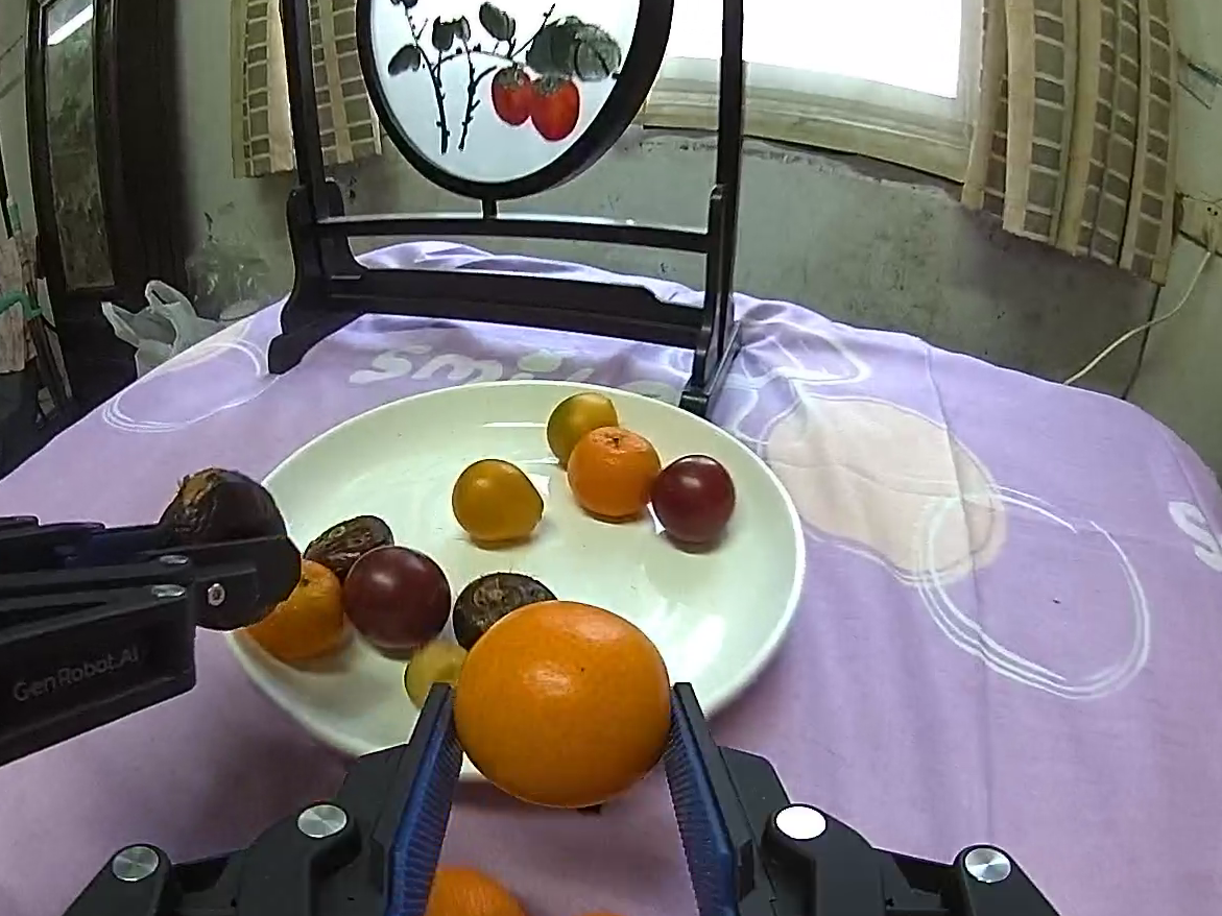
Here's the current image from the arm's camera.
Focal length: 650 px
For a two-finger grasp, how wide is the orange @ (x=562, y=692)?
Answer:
The orange @ (x=562, y=692): about 3.8 cm.
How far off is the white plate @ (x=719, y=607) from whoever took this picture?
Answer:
Looks like 26.4 cm.
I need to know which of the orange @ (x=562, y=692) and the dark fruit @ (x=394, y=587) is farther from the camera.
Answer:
The farther one is the dark fruit.
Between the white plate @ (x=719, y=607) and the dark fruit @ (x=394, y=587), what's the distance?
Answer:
Best guess: 13.2 cm.
